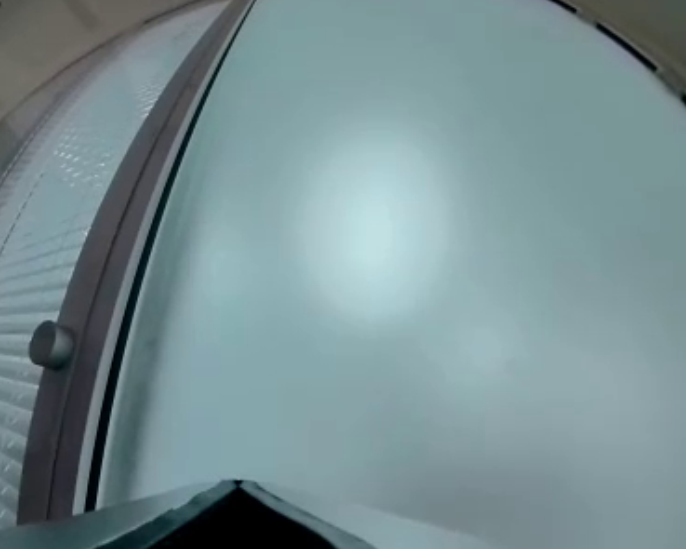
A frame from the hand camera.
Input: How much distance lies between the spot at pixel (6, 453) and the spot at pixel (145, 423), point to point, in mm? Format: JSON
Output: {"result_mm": 145}
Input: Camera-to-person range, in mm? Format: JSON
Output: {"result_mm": null}
